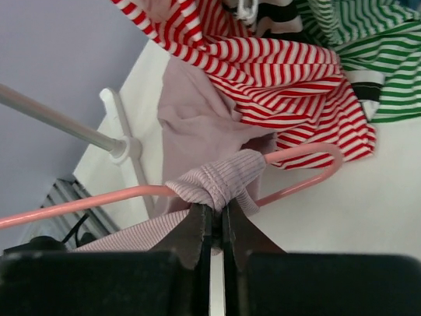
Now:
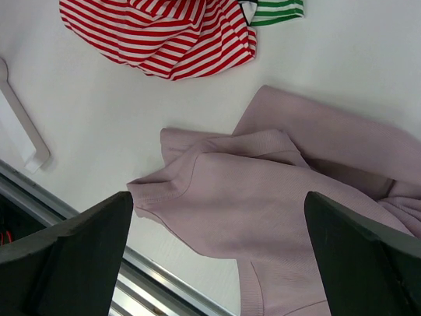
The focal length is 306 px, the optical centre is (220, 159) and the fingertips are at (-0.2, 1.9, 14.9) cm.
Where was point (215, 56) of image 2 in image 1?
[331, 149]
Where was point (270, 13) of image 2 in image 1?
[394, 111]
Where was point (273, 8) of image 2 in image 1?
[397, 106]
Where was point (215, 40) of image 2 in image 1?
[332, 134]
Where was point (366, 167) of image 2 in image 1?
out of view
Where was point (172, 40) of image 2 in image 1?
[288, 131]
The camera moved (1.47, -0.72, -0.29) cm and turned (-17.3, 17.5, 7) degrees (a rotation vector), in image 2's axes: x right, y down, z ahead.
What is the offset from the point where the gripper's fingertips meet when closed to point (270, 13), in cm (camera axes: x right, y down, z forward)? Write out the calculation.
Same point in image 1: (394, 111)
Lens distortion: small, but there's too little parallax to triangulate reliably
Depth ≈ 32.2 cm
Right of the camera = (x - centre x) * depth / focal length = (270 - 220) * 32.2 / 306 = 5.3 cm
Down from the camera = (y - centre y) * depth / focal length = (13 - 159) * 32.2 / 306 = -15.4 cm
Offset = (right, down, depth) - fingertips = (5.3, -15.4, 32.2) - (-0.2, 1.9, 14.9) = (5.5, -17.3, 17.3) cm
Between the fingers? no
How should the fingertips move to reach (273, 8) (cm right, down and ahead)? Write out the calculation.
Same point in image 1: (397, 106)
Lens distortion: small, but there's too little parallax to triangulate reliably
Depth ≈ 32.1 cm
Right of the camera ≈ 5.6 cm
Down from the camera ≈ -16.1 cm
Offset = (right, down, depth) - fingertips = (5.6, -16.1, 32.1) - (-0.2, 1.9, 14.9) = (5.8, -18.0, 17.2) cm
Between the fingers? no
